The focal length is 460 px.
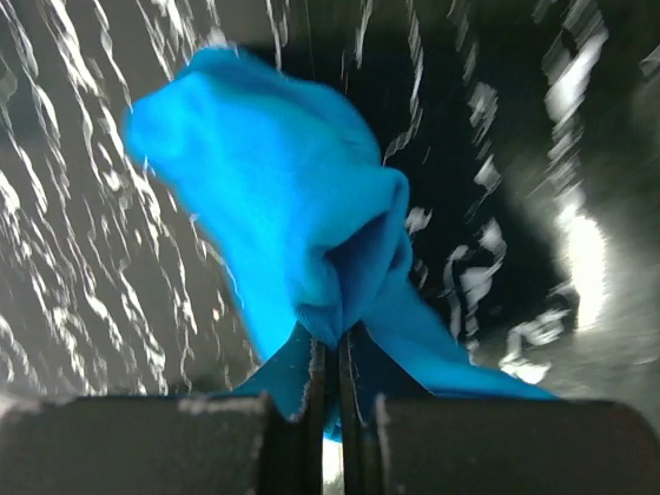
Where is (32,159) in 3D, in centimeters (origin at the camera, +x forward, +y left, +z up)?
(40.6, 26.1, 7.7)

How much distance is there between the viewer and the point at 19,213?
1.480ft

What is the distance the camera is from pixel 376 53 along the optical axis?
231 mm

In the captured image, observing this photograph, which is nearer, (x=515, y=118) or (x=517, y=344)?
(x=515, y=118)

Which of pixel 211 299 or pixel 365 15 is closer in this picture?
pixel 365 15

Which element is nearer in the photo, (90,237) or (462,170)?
(462,170)

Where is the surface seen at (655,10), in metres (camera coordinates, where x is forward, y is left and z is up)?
(0.175, -0.125, 0.091)

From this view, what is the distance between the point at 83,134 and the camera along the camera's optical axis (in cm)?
36.1

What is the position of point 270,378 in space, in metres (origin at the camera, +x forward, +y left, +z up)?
(0.086, 0.011, -0.025)

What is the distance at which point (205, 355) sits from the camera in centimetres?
40.0

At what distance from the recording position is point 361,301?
0.434ft

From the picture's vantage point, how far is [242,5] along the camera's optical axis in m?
0.255

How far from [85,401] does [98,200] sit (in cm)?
39.4

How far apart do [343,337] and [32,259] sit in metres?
0.478

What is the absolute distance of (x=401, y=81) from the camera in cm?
23.1

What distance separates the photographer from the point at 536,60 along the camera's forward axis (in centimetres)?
20.0

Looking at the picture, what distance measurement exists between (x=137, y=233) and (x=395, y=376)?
0.338 metres

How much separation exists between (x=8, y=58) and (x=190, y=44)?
0.624 ft

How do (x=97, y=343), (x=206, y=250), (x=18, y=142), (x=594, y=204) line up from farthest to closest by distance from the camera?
(x=97, y=343), (x=18, y=142), (x=206, y=250), (x=594, y=204)

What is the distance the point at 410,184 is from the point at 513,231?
0.058 metres

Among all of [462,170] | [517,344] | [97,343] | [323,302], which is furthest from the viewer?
[97,343]

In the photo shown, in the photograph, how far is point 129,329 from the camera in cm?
44.2

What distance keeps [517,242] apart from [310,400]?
0.621 ft
